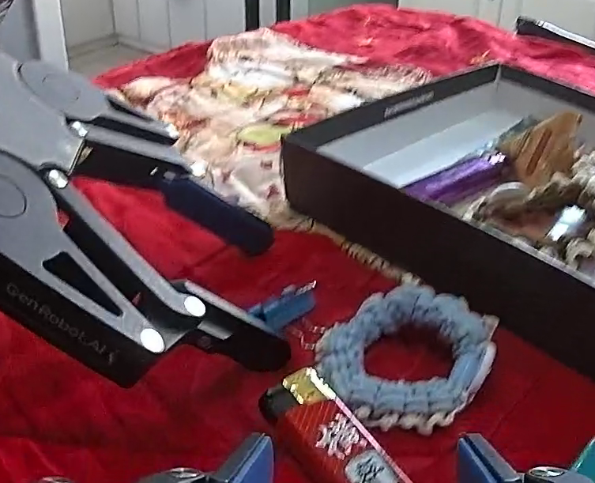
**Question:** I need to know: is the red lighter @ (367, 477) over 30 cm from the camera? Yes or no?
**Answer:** no

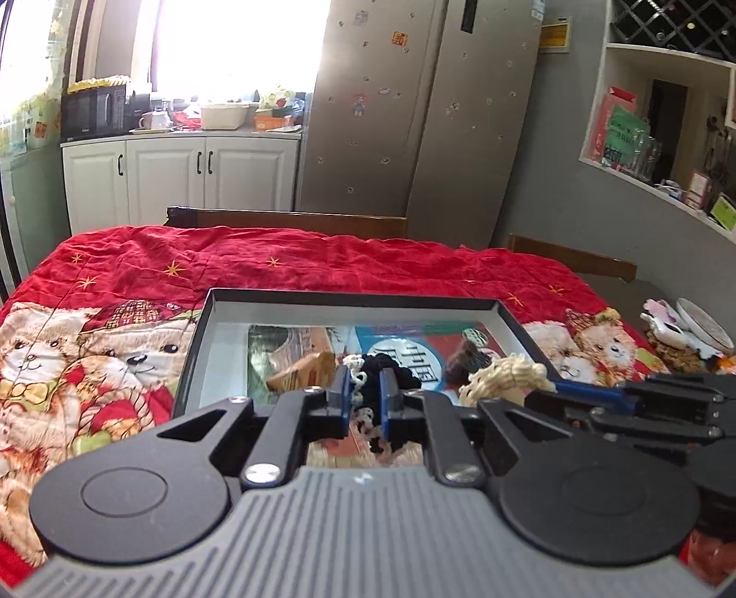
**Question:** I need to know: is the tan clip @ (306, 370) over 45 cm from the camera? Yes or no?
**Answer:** no

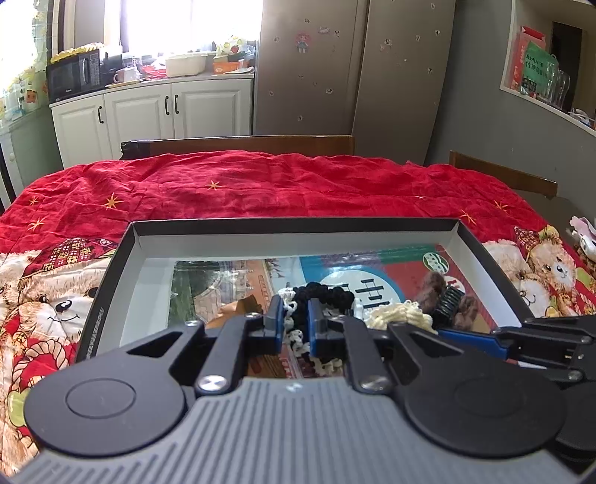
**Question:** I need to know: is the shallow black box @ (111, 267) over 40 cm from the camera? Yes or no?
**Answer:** no

